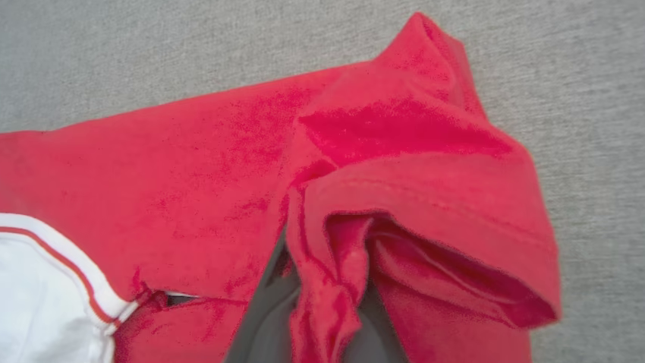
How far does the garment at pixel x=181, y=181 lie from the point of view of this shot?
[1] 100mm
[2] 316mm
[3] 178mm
3

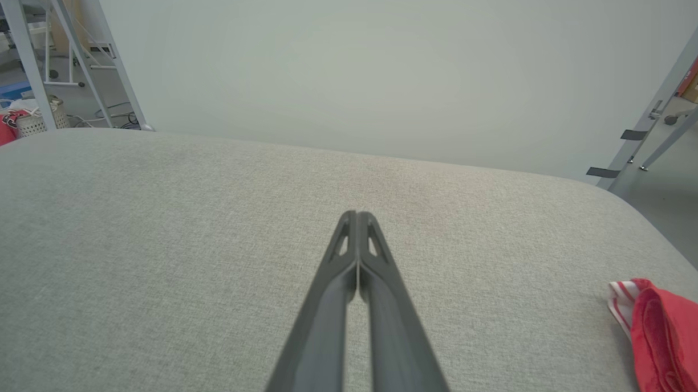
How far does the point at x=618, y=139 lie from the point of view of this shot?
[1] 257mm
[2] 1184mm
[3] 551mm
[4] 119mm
3

